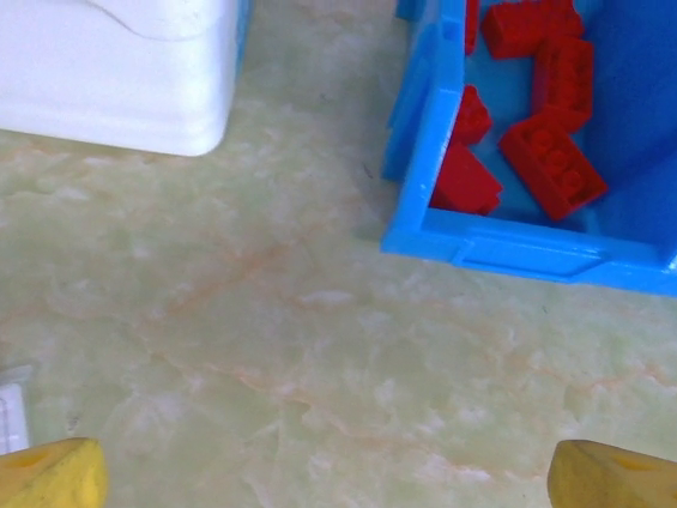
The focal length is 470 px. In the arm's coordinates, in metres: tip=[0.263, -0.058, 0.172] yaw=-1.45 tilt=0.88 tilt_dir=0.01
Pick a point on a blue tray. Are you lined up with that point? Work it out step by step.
Blue tray: at (636, 240)
Spot straight below the gripper: (286, 451)
Gap right in the image ≈ 0.183 m
Gap up in the image ≈ 0.111 m
Image right, in the arm's axes = (cos(yaw), sin(yaw)) = (cos(-1.45), sin(-1.45)) = (0.121, -0.993)
Image up, in the arm's axes = (-sin(yaw), cos(yaw)) = (0.993, 0.121)
Move = gap right × image right + gap up × image up = 0.183 × (0.121, -0.993) + 0.111 × (0.993, 0.121) = (0.132, -0.168) m
Target = tip + move = (0.263, -0.058) + (0.132, -0.168) = (0.395, -0.226) m
Distance to move = √(0.132² + (-0.168)²) = 0.214 m
Lined up (within 0.02 m)? 0.214 ≥ 0.02, so no
